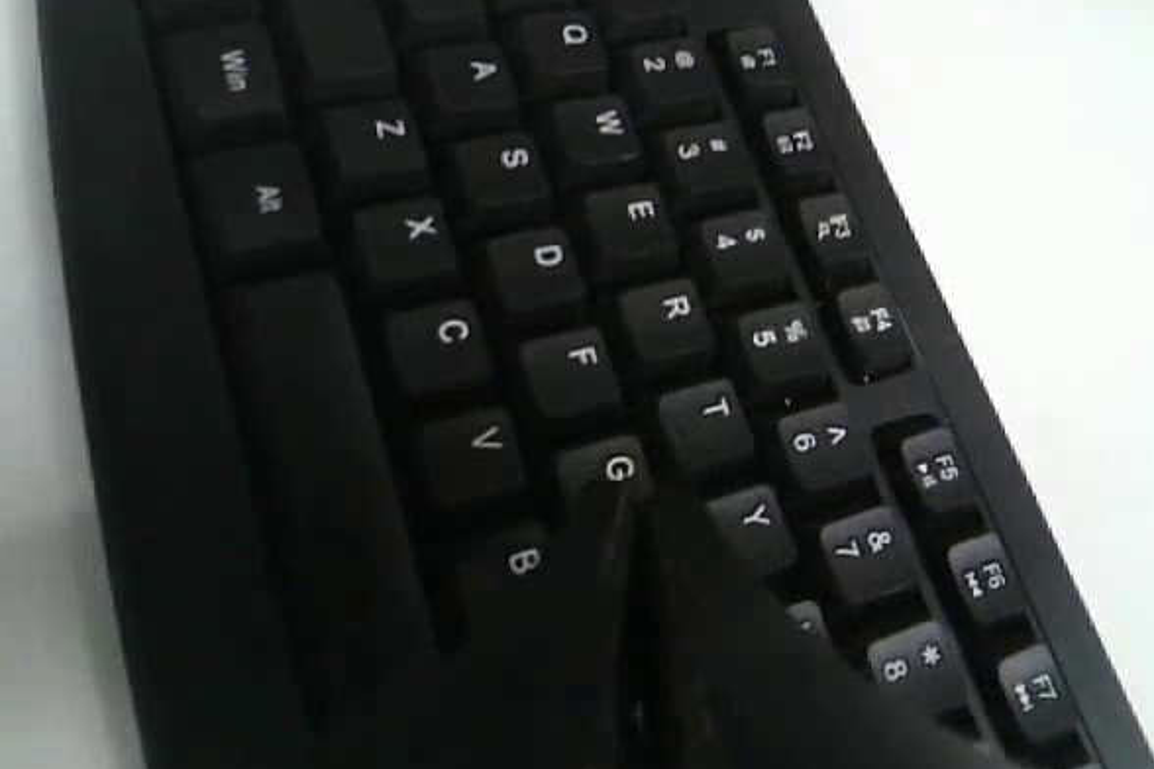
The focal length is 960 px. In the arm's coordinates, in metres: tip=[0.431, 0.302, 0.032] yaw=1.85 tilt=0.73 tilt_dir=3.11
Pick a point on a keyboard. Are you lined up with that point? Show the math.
Keyboard: at (473, 208)
Spot straight below the gripper: (582, 612)
Offset right in the image ≈ -0.020 m
Offset up in the image ≈ 0.065 m
Image right, in the arm's axes = (cos(yaw), sin(yaw)) = (cos(1.85), sin(1.85)) = (-0.276, 0.961)
Image up, in the arm's axes = (-sin(yaw), cos(yaw)) = (-0.961, -0.276)
Move = offset right × image right + offset up × image up = -0.020 × (-0.276, 0.961) + 0.065 × (-0.961, -0.276) = (-0.057, -0.037) m
Goal = tip + move = (0.431, 0.302) + (-0.057, -0.037) = (0.374, 0.265) m
Length of the move = √((-0.057)² + (-0.037)²) = 0.068 m
Lined up (within 0.02 m)? 0.068 ≥ 0.02, so no
